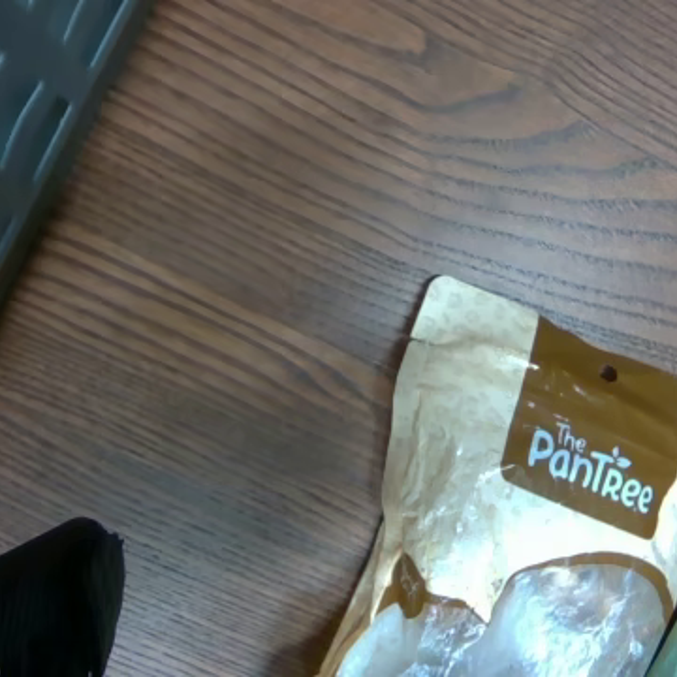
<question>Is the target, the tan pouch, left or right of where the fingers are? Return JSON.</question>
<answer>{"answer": "right"}</answer>
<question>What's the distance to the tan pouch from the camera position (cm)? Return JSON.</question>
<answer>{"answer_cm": 21.6}</answer>
